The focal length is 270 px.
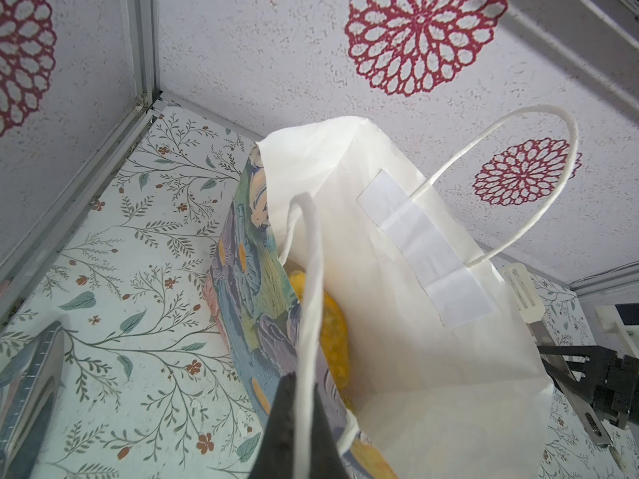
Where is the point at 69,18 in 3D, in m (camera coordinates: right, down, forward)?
(-0.290, -0.242, 0.289)

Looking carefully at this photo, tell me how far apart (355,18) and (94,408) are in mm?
555

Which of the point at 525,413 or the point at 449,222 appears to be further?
the point at 449,222

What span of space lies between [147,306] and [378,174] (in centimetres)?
30.7

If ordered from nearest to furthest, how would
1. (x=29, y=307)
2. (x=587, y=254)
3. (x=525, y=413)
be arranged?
1. (x=525, y=413)
2. (x=29, y=307)
3. (x=587, y=254)

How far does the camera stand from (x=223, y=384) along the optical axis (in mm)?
323

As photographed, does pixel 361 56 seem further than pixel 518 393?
Yes

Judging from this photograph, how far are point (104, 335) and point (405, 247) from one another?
334 millimetres

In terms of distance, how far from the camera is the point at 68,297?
287mm

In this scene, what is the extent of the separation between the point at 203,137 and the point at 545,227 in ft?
2.624

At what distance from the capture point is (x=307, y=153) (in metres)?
0.202

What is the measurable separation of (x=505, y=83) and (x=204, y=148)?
50.2cm

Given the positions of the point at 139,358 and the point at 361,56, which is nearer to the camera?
the point at 139,358

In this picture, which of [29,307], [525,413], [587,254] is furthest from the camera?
[587,254]

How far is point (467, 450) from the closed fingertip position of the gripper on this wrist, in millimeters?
135

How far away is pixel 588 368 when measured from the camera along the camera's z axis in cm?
37.1

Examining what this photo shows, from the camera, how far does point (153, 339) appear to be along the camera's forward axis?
1.010 ft

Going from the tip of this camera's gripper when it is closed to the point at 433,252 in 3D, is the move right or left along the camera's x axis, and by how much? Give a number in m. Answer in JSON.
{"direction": "right", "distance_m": 0.095}

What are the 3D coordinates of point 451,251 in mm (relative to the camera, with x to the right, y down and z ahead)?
(96, 8, 206)

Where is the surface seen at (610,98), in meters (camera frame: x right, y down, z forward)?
(0.450, -0.204, 0.447)

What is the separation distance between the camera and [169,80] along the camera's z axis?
0.478m

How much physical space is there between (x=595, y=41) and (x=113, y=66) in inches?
27.31

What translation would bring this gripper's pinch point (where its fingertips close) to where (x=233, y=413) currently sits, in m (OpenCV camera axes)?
(-0.095, 0.144, 0.221)

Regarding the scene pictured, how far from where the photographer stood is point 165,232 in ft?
1.209

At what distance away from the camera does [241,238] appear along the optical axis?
16.9cm

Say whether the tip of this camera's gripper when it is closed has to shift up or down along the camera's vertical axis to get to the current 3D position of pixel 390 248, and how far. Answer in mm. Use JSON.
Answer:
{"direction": "up", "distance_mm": 43}

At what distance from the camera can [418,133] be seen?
525 mm
